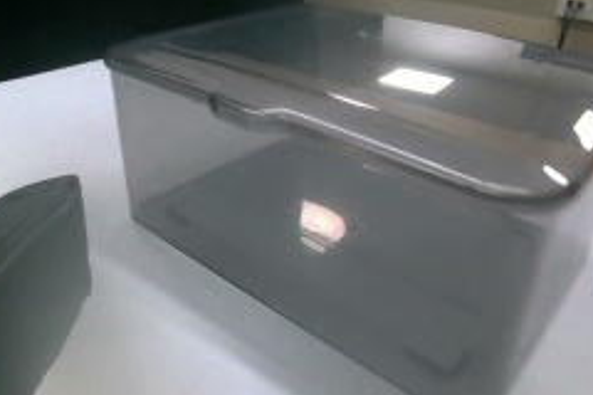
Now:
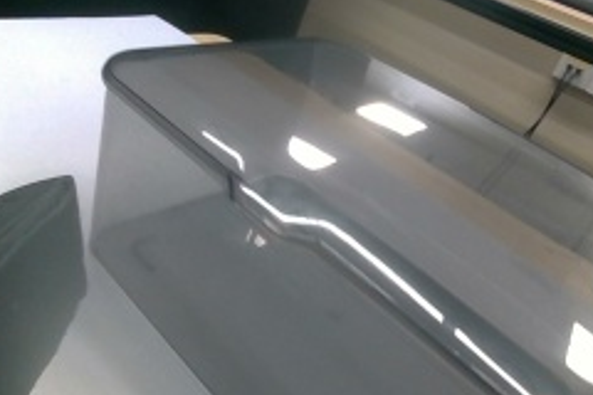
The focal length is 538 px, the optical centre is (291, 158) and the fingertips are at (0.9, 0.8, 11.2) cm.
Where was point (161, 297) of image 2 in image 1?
[199, 237]
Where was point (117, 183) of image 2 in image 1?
[144, 161]
